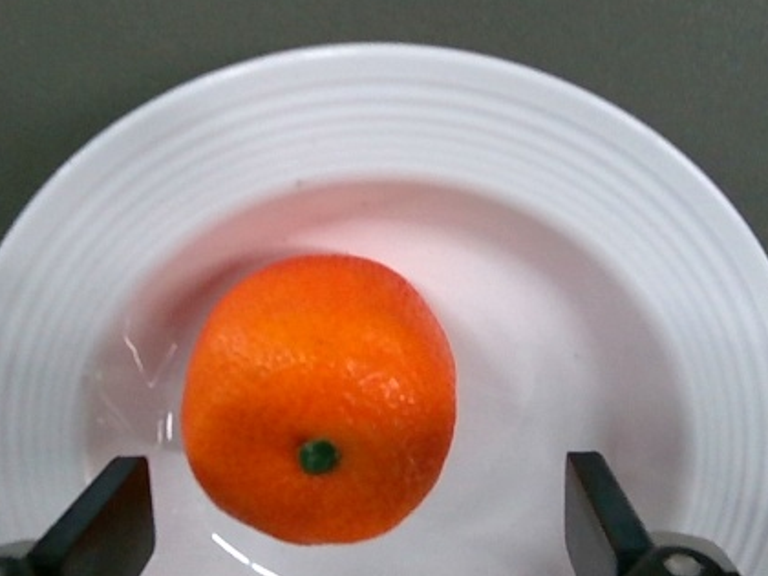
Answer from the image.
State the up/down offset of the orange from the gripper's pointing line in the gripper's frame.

3 centimeters up

